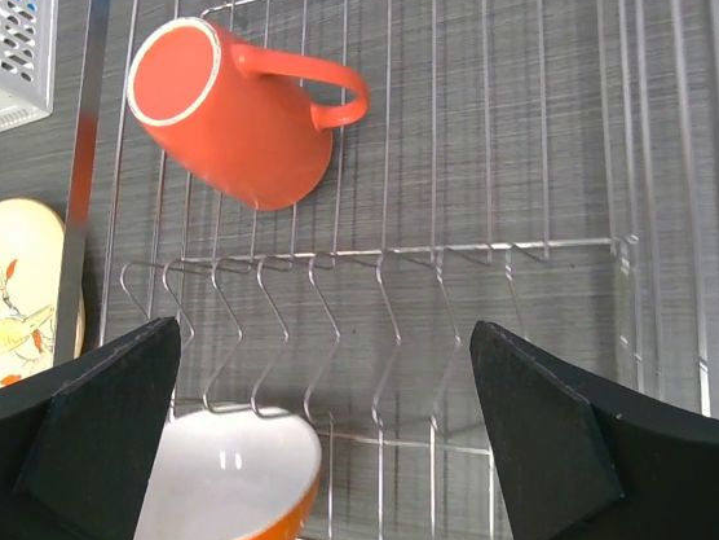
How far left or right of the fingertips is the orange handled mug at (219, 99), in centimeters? Something like 5.0 cm left.
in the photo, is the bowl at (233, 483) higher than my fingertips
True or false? False.
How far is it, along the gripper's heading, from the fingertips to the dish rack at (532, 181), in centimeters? 14.9 cm from the fingertips.
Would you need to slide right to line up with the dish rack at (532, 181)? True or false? true
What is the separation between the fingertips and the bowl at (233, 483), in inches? It measures 6.6 in.
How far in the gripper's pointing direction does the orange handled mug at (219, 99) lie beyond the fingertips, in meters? Looks like 0.130 m.
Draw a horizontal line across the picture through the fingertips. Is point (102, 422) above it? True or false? False.
